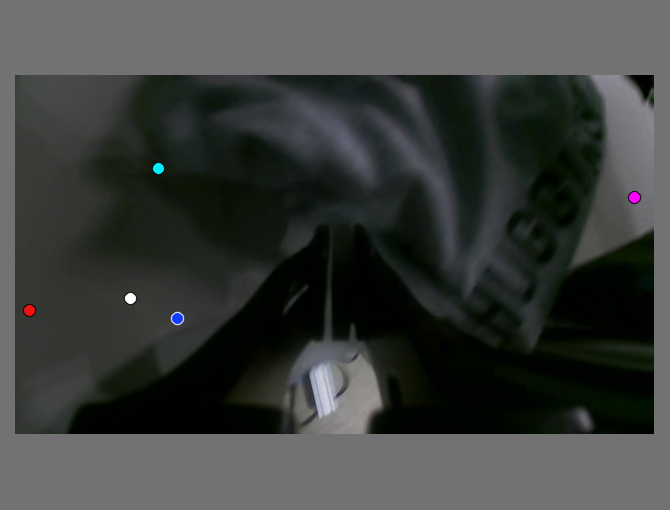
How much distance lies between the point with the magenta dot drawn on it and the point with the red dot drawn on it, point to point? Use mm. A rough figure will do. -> Approximately 467 millimetres.
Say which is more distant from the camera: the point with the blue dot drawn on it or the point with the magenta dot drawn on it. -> The point with the magenta dot drawn on it.
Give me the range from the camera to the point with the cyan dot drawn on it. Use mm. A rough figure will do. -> Approximately 121 millimetres.
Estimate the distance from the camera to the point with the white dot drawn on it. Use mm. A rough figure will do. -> Approximately 114 millimetres.
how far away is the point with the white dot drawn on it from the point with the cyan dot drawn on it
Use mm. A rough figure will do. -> Approximately 58 millimetres.
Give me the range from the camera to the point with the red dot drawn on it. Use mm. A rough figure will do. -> Approximately 101 millimetres.
